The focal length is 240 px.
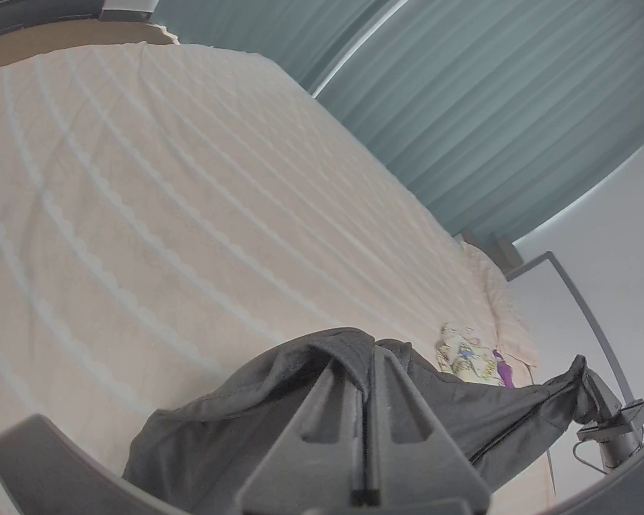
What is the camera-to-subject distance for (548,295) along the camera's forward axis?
992mm

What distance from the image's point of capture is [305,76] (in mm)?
1188

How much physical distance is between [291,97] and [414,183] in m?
0.984

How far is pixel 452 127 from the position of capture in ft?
3.720

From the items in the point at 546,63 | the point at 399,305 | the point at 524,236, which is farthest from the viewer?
the point at 524,236

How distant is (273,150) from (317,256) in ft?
0.975

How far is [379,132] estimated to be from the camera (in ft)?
4.251

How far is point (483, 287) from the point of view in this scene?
40.42 inches

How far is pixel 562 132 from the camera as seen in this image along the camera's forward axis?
0.869 m

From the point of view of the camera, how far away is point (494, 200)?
133.1 centimetres

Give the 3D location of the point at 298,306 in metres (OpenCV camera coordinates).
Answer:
(-0.037, 0.077, 0.373)

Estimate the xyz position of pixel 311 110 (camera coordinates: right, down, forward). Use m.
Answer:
(-0.061, -0.607, 0.879)

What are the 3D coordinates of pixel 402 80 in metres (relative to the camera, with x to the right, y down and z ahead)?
(0.429, -1.002, 1.056)

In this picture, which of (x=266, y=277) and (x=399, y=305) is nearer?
(x=266, y=277)

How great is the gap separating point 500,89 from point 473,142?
0.371 meters

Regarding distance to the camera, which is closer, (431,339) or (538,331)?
(431,339)

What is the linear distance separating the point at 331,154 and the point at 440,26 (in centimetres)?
105.0

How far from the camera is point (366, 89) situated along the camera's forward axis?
115.1 centimetres

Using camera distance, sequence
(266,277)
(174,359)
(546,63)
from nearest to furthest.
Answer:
(174,359) < (266,277) < (546,63)

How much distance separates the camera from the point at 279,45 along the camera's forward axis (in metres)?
1.097

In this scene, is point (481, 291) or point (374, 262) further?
point (481, 291)

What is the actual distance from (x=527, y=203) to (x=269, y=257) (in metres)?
1.802

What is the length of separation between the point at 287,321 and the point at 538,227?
1937 mm
